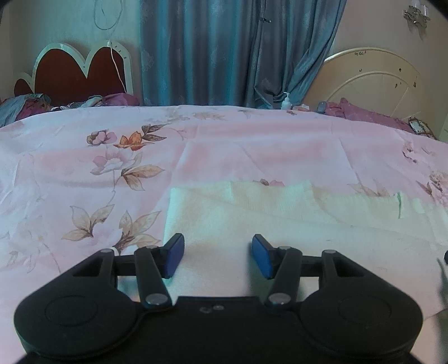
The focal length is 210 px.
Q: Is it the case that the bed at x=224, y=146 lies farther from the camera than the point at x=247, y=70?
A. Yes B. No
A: B
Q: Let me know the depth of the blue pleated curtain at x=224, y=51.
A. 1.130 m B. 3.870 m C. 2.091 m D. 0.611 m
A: A
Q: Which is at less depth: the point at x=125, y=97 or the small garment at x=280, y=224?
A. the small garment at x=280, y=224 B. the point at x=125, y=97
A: A
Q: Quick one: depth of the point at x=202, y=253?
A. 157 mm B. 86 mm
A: A
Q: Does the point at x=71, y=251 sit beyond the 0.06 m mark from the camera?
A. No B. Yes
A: B
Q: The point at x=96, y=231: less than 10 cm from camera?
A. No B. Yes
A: A
